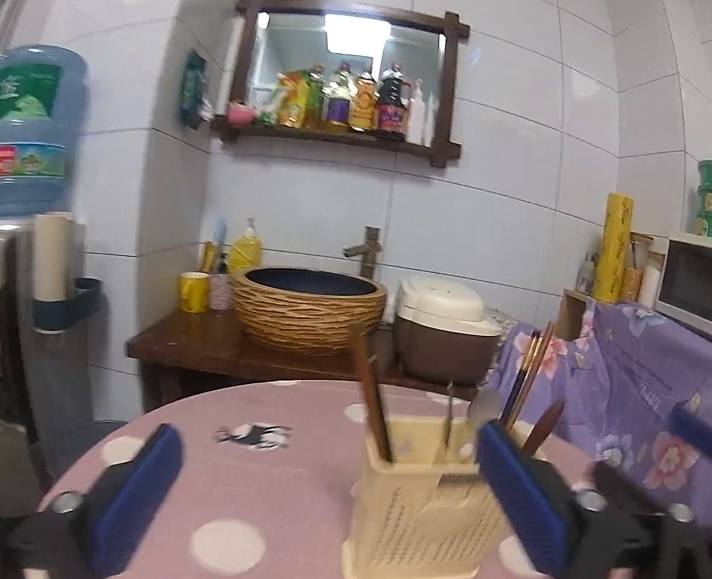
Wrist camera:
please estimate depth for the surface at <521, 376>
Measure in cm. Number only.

31.5

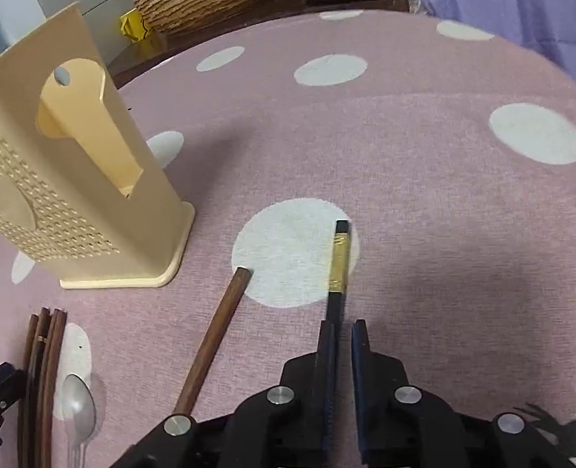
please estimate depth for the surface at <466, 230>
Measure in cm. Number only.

15.2

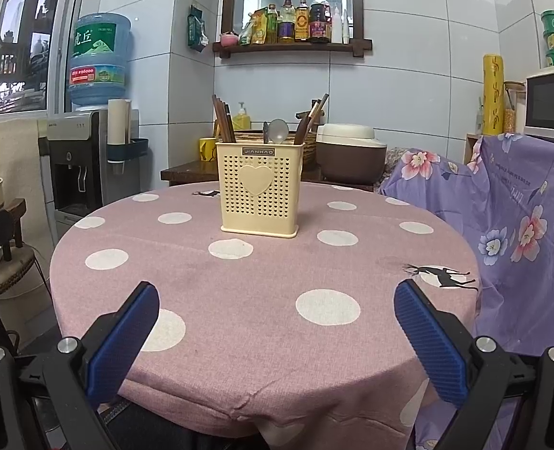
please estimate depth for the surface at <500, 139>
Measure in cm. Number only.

82.5

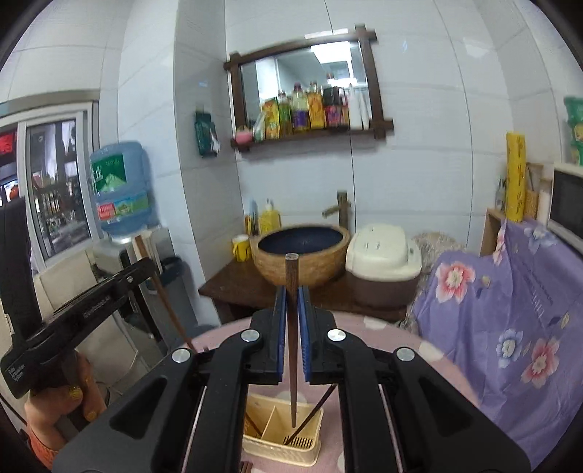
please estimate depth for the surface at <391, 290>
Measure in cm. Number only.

57.0

